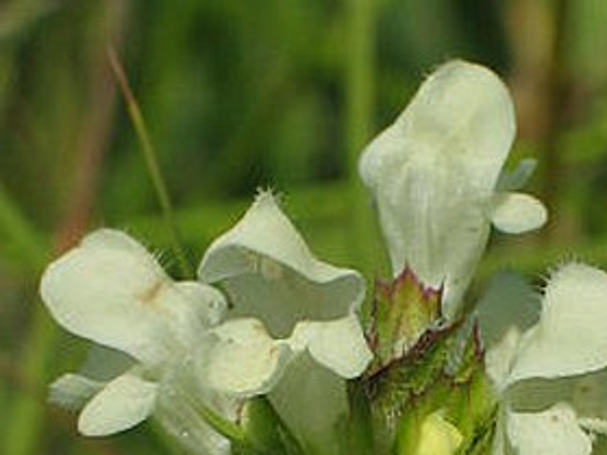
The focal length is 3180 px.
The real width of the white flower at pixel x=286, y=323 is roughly 0.9 centimeters.
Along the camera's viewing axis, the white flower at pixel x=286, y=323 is 17.8 centimeters out.
